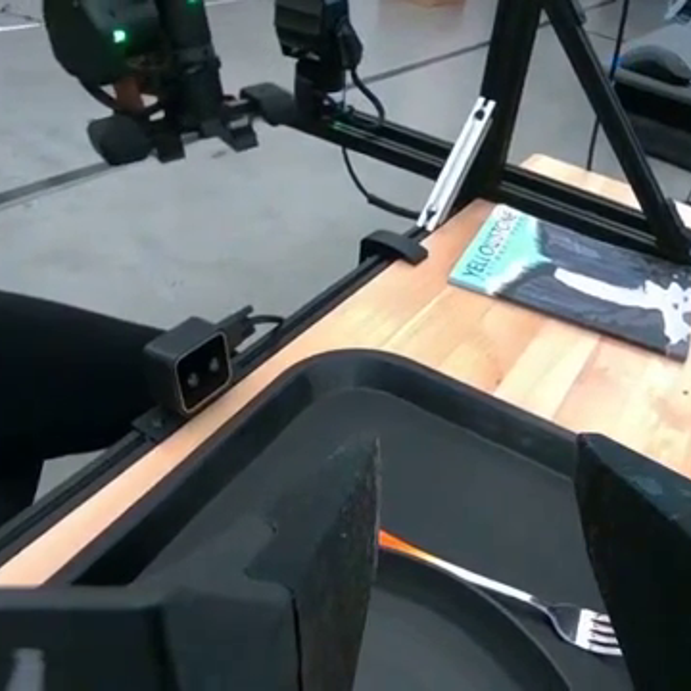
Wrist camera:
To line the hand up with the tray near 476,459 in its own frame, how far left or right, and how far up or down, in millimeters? 21mm right, 153mm down
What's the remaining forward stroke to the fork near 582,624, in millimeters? 157mm
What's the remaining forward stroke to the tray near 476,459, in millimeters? 257mm
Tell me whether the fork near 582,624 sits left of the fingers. no
